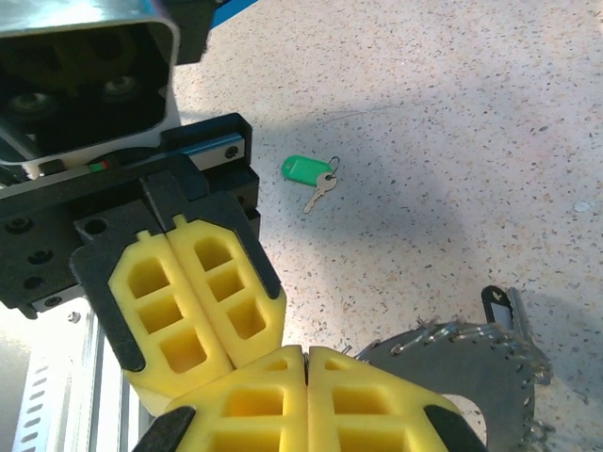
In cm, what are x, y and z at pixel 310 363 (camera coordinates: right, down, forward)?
(0.2, 2.9, 8.0)

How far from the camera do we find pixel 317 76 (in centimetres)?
37.2

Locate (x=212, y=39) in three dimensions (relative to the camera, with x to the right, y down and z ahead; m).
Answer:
(-0.124, -0.261, 0.501)

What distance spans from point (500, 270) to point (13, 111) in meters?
0.23

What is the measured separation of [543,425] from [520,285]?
0.233 ft

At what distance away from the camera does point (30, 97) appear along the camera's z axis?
7.9cm

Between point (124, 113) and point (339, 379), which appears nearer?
point (339, 379)

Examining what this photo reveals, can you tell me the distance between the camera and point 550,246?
212 mm

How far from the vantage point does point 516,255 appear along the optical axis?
217 millimetres

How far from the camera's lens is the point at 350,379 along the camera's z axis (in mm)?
73

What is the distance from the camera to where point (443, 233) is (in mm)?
242

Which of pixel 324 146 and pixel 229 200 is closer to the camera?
pixel 229 200

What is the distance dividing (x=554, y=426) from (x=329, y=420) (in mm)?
175

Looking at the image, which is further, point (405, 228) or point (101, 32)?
point (405, 228)

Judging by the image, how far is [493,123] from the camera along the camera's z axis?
0.27 m

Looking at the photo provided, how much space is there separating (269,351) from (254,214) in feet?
0.26

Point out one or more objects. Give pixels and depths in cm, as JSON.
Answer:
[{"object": "loose green key", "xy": [306, 173], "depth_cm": 30.8}]

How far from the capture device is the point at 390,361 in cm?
11.8
